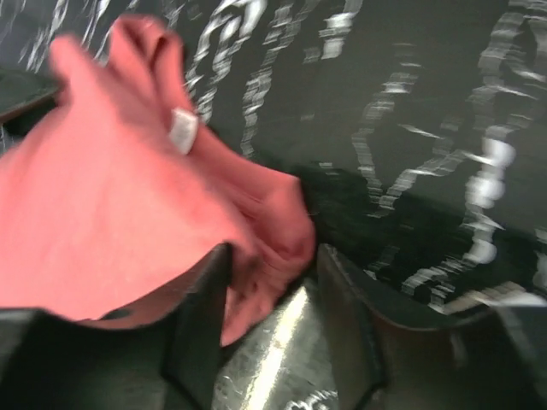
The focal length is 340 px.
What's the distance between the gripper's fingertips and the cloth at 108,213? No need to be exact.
Estimated at 0.11 m.
